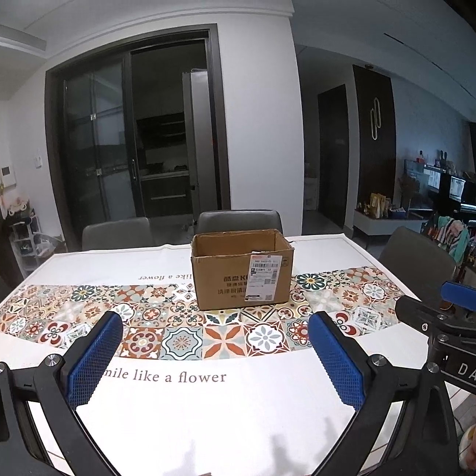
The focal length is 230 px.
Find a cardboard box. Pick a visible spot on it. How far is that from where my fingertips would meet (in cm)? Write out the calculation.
Where the fingertips would meet: at (214, 307), depth ≈ 13.1 cm
Cardboard box: at (227, 281), depth ≈ 51.2 cm
Forward = object depth - fingertip depth = 51.2 - 13.1 = 38.1 cm
Right of the fingertips ≈ 2.8 cm
Down from the fingertips ≈ 3.9 cm
Distance = √(forward² + right² + down²) = √(38.1² + 2.8² + 3.9²) = 38.4 cm
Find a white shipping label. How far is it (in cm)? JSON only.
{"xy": [263, 268], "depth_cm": 50.0}
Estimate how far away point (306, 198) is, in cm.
362.7
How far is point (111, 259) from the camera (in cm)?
85.7
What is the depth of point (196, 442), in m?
0.251
